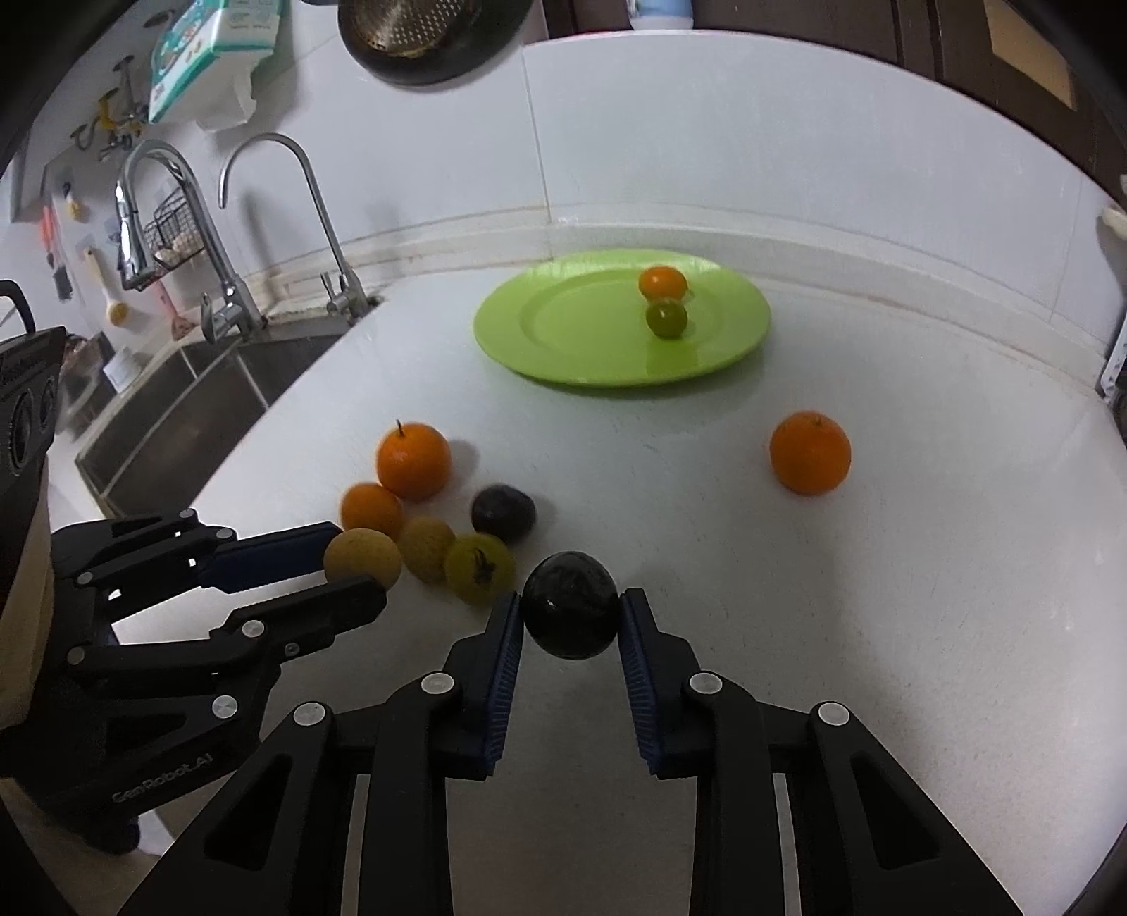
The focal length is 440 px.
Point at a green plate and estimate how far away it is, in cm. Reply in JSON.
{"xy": [569, 323], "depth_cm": 31.0}
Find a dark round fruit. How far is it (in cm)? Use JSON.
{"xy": [569, 602], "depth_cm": 11.0}
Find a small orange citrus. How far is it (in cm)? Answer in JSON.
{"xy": [373, 506], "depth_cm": 18.6}
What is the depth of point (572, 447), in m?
0.23
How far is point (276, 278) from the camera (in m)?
0.53
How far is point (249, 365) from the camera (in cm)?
43.4
